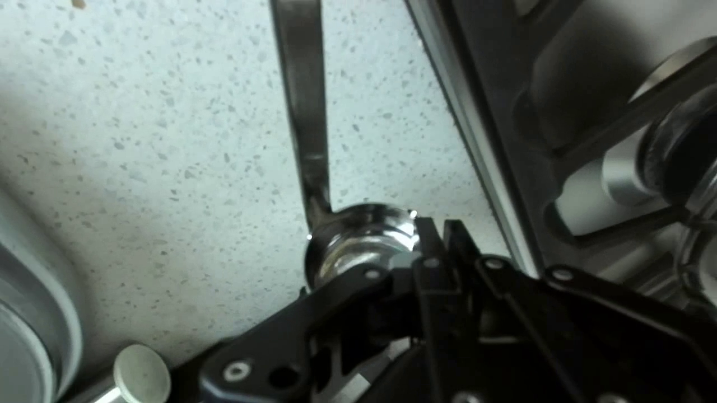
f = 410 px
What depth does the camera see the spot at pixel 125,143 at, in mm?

160

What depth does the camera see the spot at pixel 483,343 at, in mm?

95

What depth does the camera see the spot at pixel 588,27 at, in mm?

229

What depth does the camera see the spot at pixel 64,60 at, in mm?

140

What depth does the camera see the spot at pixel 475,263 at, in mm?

132

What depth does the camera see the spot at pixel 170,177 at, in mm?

173

